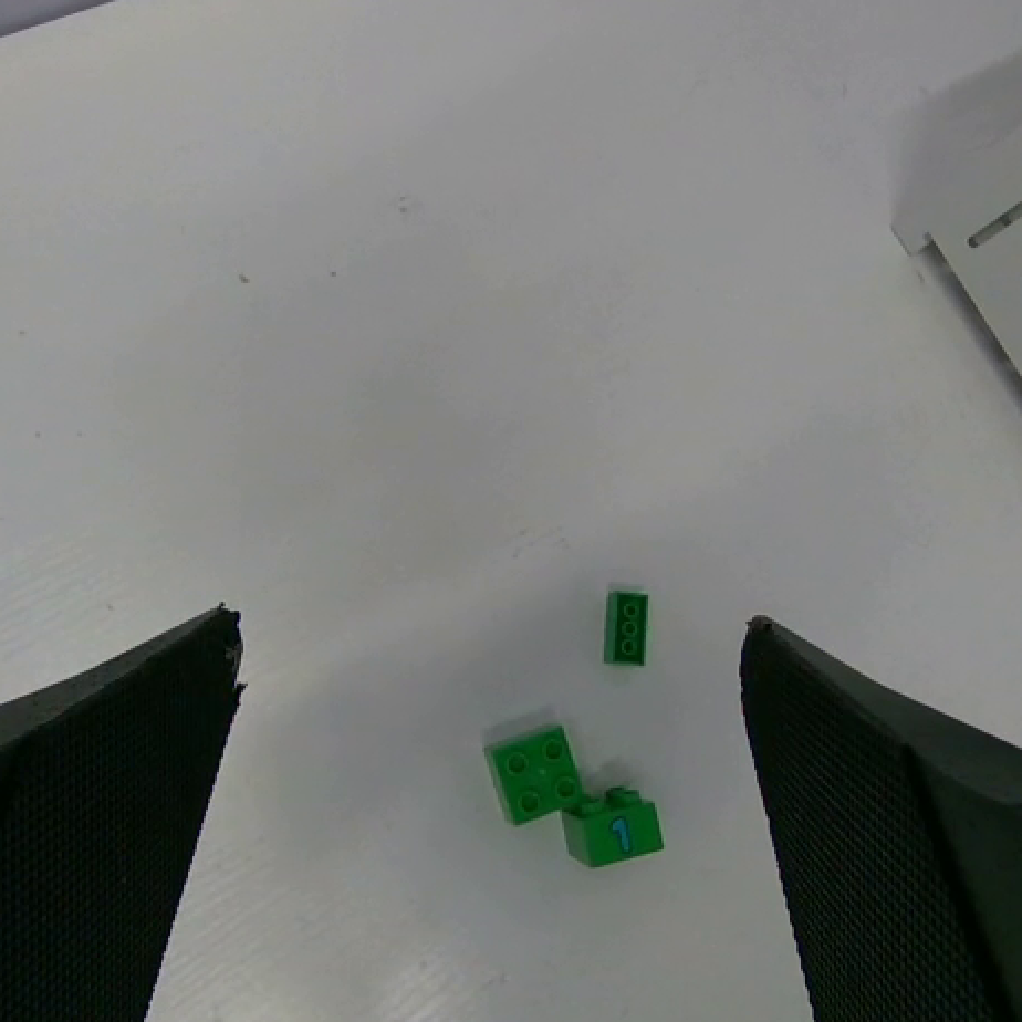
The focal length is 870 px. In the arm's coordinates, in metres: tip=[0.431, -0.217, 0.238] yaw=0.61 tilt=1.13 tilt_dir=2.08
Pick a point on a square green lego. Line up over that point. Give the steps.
Square green lego: pixel (536, 775)
Spot straight below the gripper: (394, 692)
Error right in the image ≈ 0.058 m
Error up in the image ≈ -0.033 m
Image right, in the arm's axes = (cos(yaw), sin(yaw)) = (cos(0.61), sin(0.61)) = (0.820, 0.573)
Image up, in the arm's axes = (-sin(yaw), cos(yaw)) = (-0.573, 0.820)
Move = error right × image right + error up × image up = 0.058 × (0.820, 0.573) + (-0.033) × (-0.573, 0.820) = (0.066, 0.006) m
Goal = tip + move = (0.431, -0.217) + (0.066, 0.006) = (0.497, -0.211) m
Distance to move = √(0.066² + 0.006²) = 0.066 m
Lined up before moving (within 0.02 m)? 0.066 ≥ 0.02, so no
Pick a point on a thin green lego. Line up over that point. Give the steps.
Thin green lego: pixel (624, 647)
Spot straight below the gripper: (394, 692)
Error right in the image ≈ 0.100 m
Error up in the image ≈ 0.022 m
Image right, in the arm's axes = (cos(yaw), sin(yaw)) = (cos(0.61), sin(0.61)) = (0.820, 0.573)
Image up, in the arm's axes = (-sin(yaw), cos(yaw)) = (-0.573, 0.820)
Move = error right × image right + error up × image up = 0.100 × (0.820, 0.573) + 0.022 × (-0.573, 0.820) = (0.069, 0.075) m
Goal = tip + move = (0.431, -0.217) + (0.069, 0.075) = (0.500, -0.142) m
Distance to move = √(0.069² + 0.075²) = 0.102 m
Lined up before moving (within 0.02 m)? 0.102 ≥ 0.02, so no
